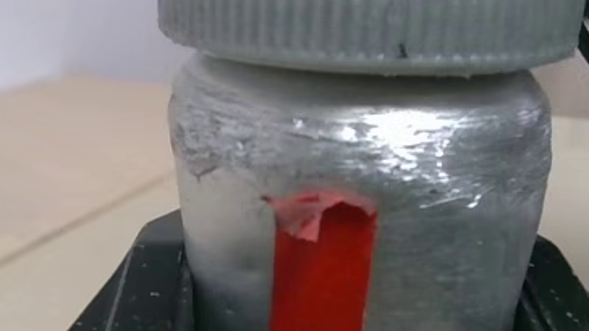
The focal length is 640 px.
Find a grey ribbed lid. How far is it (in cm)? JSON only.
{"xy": [394, 12], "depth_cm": 5.6}
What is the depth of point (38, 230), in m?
0.350
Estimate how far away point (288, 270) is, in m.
0.060
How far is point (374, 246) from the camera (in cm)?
6.0
